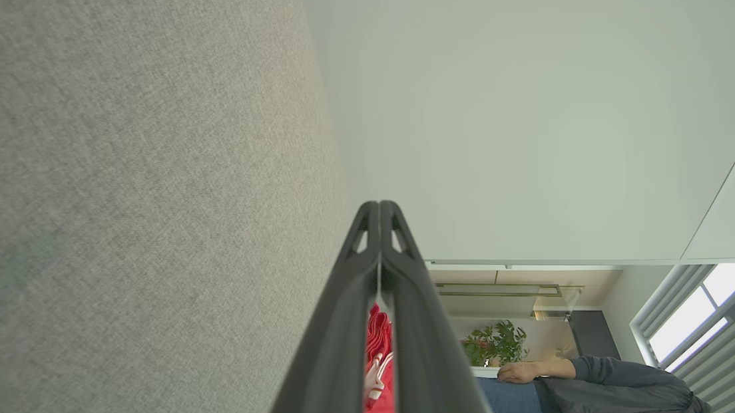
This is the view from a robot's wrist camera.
Prompt: which is nearer, point [122, 92] or point [255, 375]
Response: Point [122, 92].

Prompt: Measured from the camera, is point [221, 255] farther than point [174, 22]?
Response: Yes.

Prompt: How much is the distance from point [13, 346] to point [618, 63]?
Response: 72.8cm.

Prompt: What is the Euclidean distance between point [188, 143] and point [221, 255]?
Response: 6.7cm.

Prompt: Tell me the distance from the viewpoint to point [188, 143].
Response: 16.1cm.

Prompt: what's the real distance point [174, 22] to point [255, 375]
Response: 22.2cm.

